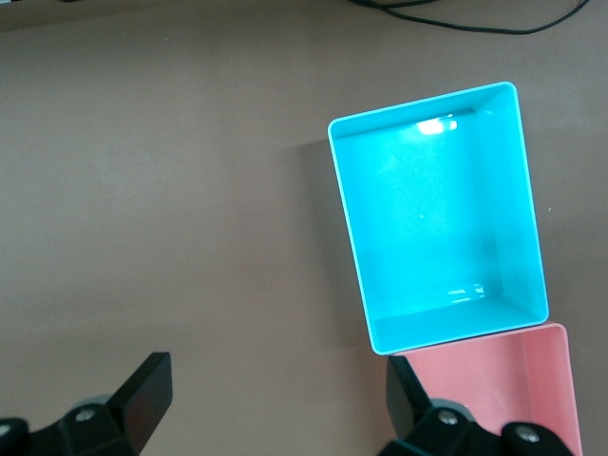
How far does the camera sit from pixel 66,97, in metres? A rough figure will do. Format: JSON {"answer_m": 0.57}
Measure the straight-line distance from pixel 466,410 to pixel 63,381. (Unit: metres) A rough figure will do. Format: JSON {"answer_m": 0.68}
Check which of pixel 446,441 and pixel 292,300 is farther from the camera. Format: JSON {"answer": "pixel 292,300"}
Work out how far pixel 561,218 is from pixel 446,441. (Unit: metres) A rough figure will do. Format: JSON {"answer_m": 0.60}
Straight-line distance, pixel 292,300 to pixel 66,97, in metres? A rough figure will do. Format: JSON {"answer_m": 0.48}
Need depth of pixel 63,381 from the camera. (Unit: metres) A rough figure will do. Format: JSON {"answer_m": 0.62}
